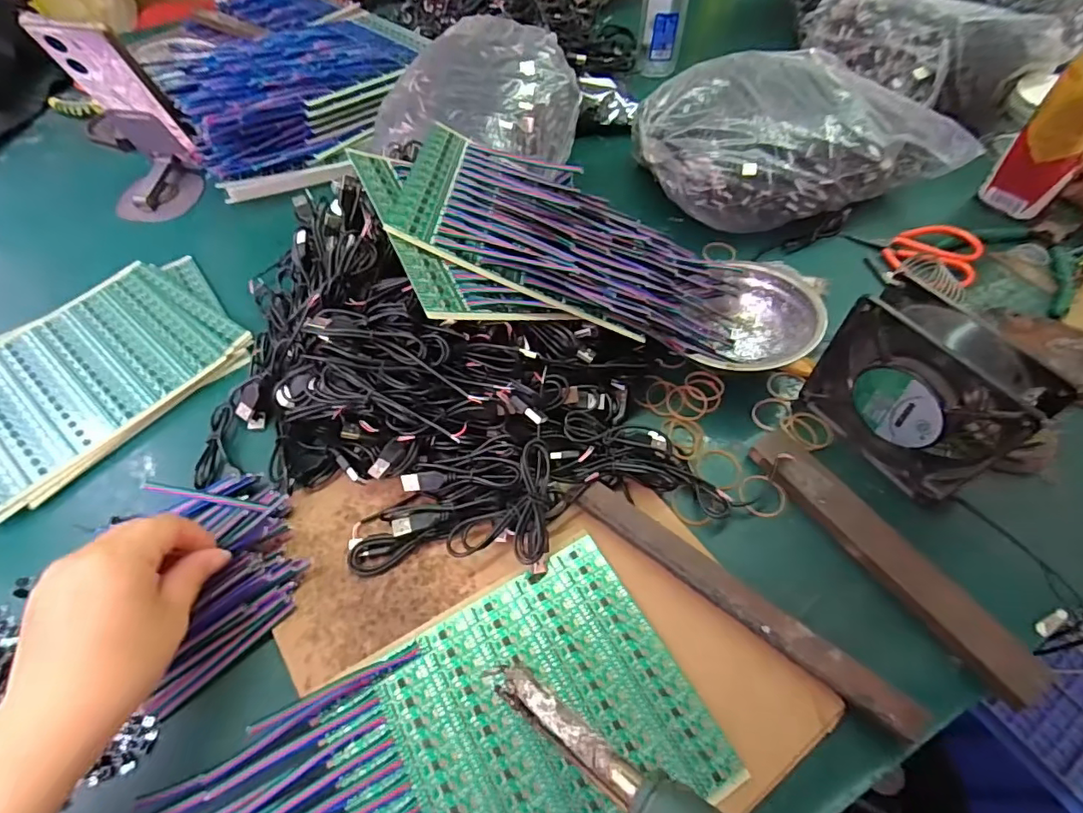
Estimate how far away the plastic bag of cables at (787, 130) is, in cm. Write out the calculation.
Edge pixels: (667, 198), (947, 117)
Physical size across the line of sight: about 30.3 cm
Size in the image = sqrt((947 - 667)^2 + (198 - 117)^2) = 291 px
Focal length: about 540 px
Distance from the camera = focal length * physical size / size in the image = 540 * 30.3 / 291 = 56.2 cm
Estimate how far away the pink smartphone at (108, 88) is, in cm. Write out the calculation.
Edge pixels: (57, 20), (196, 165)
Physical size across the line of sight: about 19.4 cm
Size in the image = sqrt((196 - 57)^2 + (165 - 20)^2) = 201 px
Distance from the camera = focal length * physical size / size in the image = 540 * 19.4 / 201 = 52.1 cm
